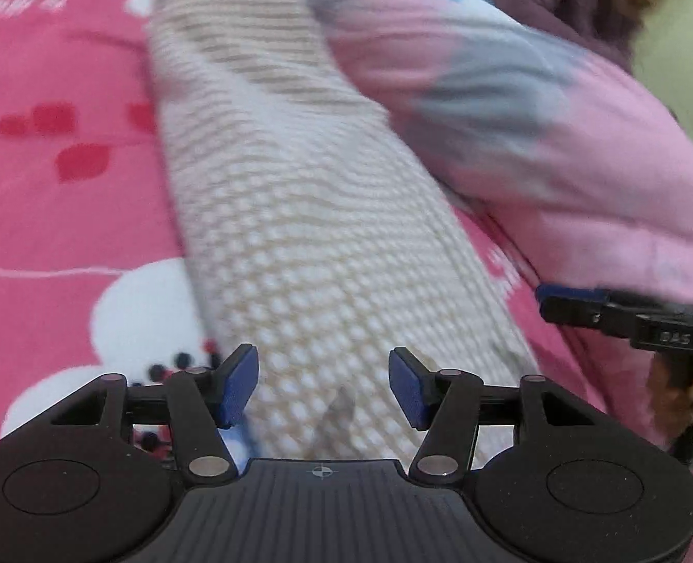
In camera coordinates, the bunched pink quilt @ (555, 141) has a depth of 335 millimetres.
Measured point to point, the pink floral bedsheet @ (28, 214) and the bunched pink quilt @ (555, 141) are 450 millimetres apart.
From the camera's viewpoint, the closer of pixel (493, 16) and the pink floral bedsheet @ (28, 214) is the pink floral bedsheet @ (28, 214).
